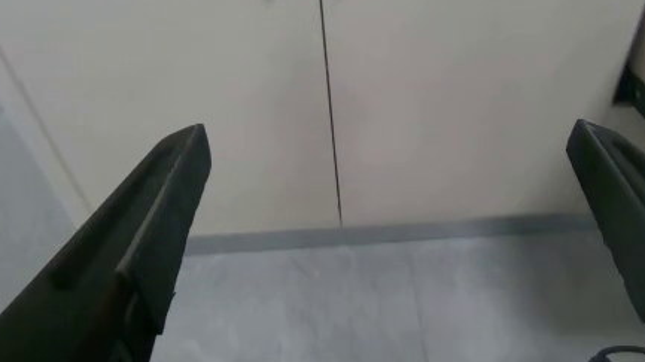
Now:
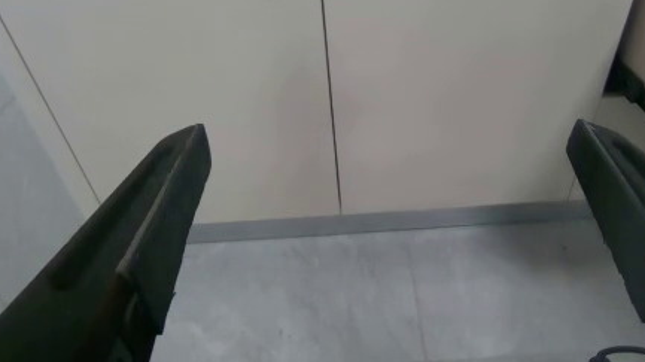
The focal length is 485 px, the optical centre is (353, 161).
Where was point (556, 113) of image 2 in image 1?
[562, 123]
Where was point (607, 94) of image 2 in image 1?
[616, 104]
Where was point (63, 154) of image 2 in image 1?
[55, 165]
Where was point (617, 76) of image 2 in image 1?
[626, 86]
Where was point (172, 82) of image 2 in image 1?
[166, 92]
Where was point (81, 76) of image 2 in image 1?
[72, 86]
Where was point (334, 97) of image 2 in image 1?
[334, 107]
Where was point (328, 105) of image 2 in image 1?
[327, 114]
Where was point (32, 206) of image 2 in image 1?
[22, 219]
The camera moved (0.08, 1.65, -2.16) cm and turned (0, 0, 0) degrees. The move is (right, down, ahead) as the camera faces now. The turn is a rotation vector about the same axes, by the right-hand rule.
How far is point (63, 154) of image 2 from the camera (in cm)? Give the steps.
Match in image 1: (55, 165)
Lens distortion: small
Corrected for the turn = (55, 165) rotated by (0, 0, 0) degrees = (55, 165)
Disparity in y = 165 - 154 = 11 px
Pixels from centre = 165 - 161 = 4 px
Depth = (focal length · move down - pixels from centre · move ahead) / disparity = (485 · 1.65 - 4 · (-2.16)) / 11 = (800.25 - (-8.64)) / 11 = 808.89 / 11 = 73.5 cm
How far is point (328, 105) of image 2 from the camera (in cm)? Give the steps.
Match in image 1: (327, 114)
Lens distortion: small
Corrected for the turn = (327, 114) rotated by (0, 0, 0) degrees = (327, 114)
Disparity in y = 114 - 105 = 9 px, too small to triangulate
Estimated depth ≈ 71.8 cm
